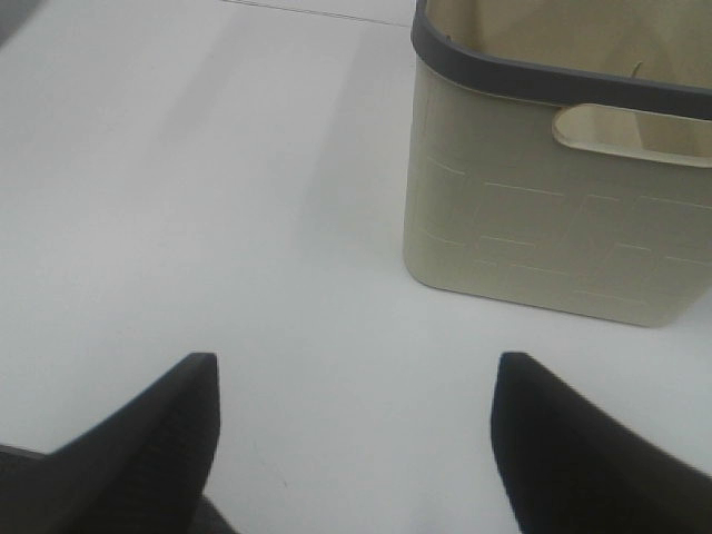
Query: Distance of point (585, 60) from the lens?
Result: 20.5 inches, roughly.
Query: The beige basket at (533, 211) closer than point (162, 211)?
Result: Yep
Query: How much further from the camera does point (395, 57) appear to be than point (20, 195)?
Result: 5.5 inches, approximately.
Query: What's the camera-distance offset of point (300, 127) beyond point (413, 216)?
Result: 6.2 inches farther.
